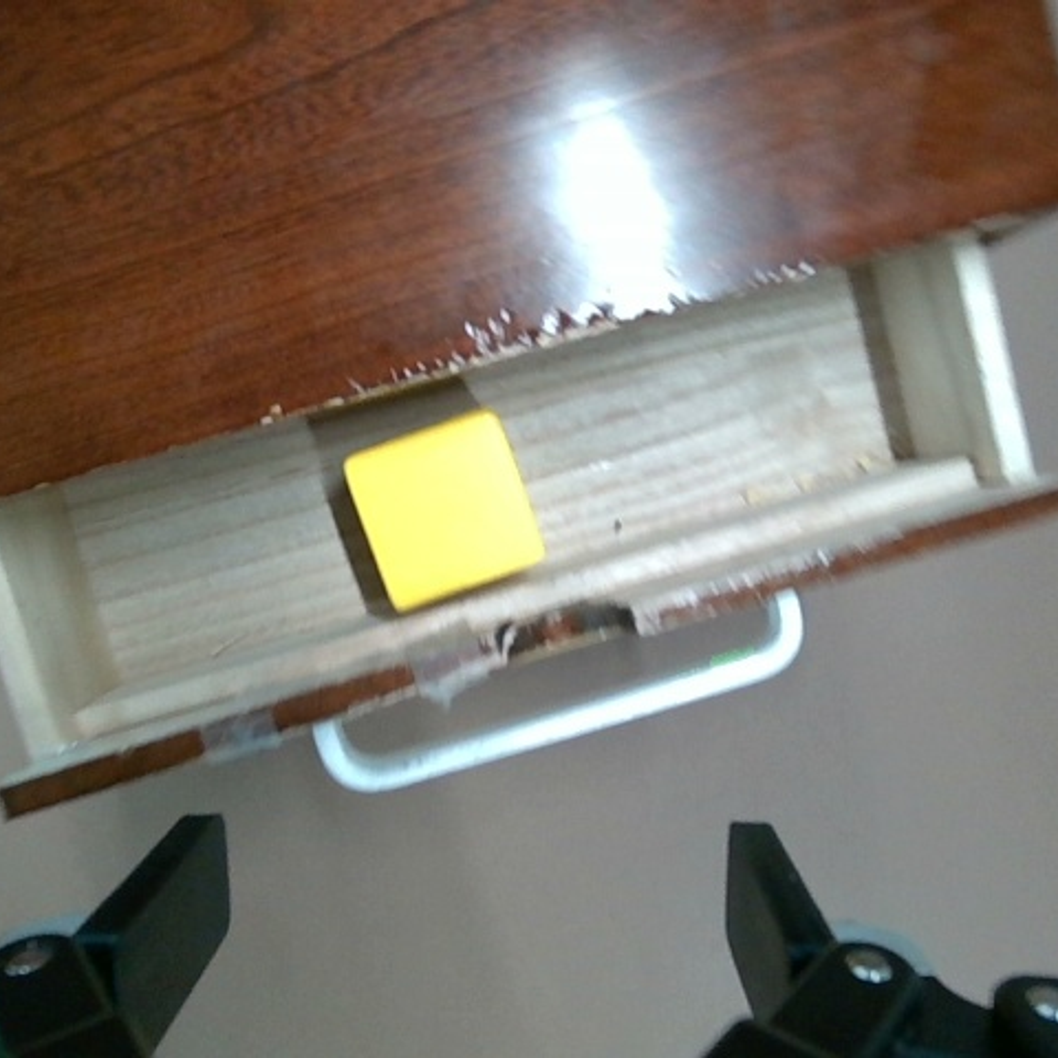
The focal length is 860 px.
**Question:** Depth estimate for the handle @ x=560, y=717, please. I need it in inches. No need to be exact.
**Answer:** approx. 11 in

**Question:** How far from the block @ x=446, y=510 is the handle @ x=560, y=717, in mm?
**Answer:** approx. 80 mm

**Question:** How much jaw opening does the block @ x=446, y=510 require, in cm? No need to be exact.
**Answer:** approx. 5 cm

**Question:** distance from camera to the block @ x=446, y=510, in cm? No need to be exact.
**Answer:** approx. 26 cm

